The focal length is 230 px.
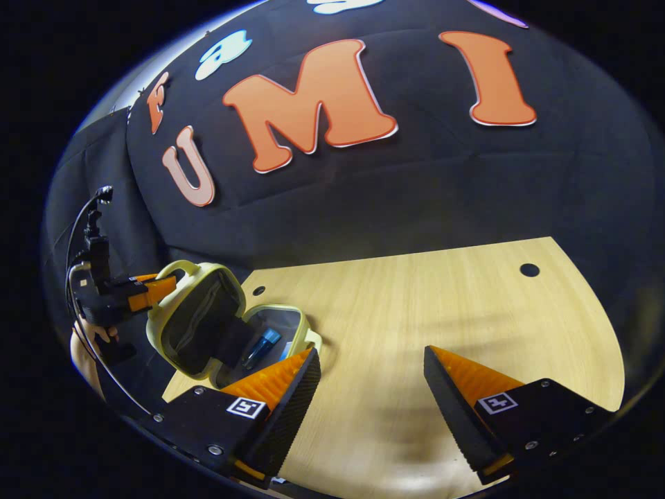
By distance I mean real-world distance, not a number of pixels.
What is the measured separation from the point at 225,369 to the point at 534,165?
918 mm

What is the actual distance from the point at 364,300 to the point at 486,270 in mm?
331

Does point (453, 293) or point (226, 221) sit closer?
point (453, 293)

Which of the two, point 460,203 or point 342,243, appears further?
point 342,243

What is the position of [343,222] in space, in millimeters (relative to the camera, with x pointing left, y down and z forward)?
(-30, -83, 609)

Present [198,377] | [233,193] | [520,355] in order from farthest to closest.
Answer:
[233,193] > [198,377] > [520,355]

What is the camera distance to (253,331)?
552 mm

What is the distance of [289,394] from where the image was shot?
8.7cm

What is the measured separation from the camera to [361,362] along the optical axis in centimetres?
39.8

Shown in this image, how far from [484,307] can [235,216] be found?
2.489 feet

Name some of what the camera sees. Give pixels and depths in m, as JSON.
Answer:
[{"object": "blue skincare tube", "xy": [262, 347], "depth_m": 0.480}]

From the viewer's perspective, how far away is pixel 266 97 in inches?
15.14

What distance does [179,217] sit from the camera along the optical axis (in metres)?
0.75

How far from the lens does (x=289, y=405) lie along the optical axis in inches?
3.16

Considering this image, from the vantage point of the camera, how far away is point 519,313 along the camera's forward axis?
1.049 ft

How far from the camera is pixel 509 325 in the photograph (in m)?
0.31

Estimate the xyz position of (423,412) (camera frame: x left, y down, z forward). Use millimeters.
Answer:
(-137, 307, 251)

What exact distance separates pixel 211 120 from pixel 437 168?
60.6 cm
